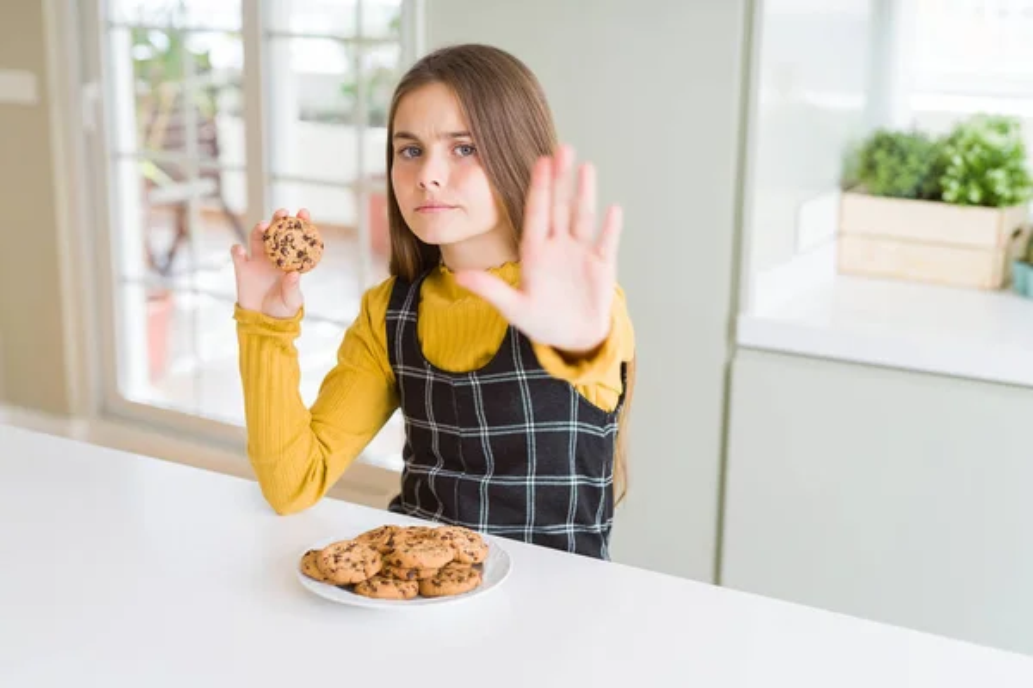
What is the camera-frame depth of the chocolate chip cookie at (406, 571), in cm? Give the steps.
Opposite edges: (381, 570), (437, 574)
Physical span across the line of sight ≈ 5.4 cm
Span in the image = sqrt((437 - 381)^2 + (574 - 570)^2) = 56 px
Focal length ≈ 1370 px
Distance from the camera = focal length * physical span / span in the image = 1370 * 5.4 / 56 = 132.1 cm
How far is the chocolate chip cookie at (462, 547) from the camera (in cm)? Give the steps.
Opposite edges: (434, 533), (488, 546)
Physical span across the line of sight ≈ 5.4 cm
Span in the image = sqrt((488 - 434)^2 + (546 - 533)^2) = 56 px
Distance from the camera = focal length * physical span / span in the image = 1370 * 5.4 / 56 = 132.1 cm
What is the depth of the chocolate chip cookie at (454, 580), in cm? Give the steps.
Opposite edges: (419, 583), (482, 576)
Physical span across the line of sight ≈ 6.1 cm
Span in the image = sqrt((482 - 419)^2 + (583 - 576)^2) = 63 px
Distance from the camera = focal length * physical span / span in the image = 1370 * 6.1 / 63 = 132.7 cm
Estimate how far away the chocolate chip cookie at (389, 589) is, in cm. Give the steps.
Opposite edges: (352, 587), (418, 594)
Physical span across the line of sight ≈ 6.2 cm
Span in the image = sqrt((418 - 352)^2 + (594 - 587)^2) = 66 px
Distance from the camera = focal length * physical span / span in the image = 1370 * 6.2 / 66 = 128.7 cm
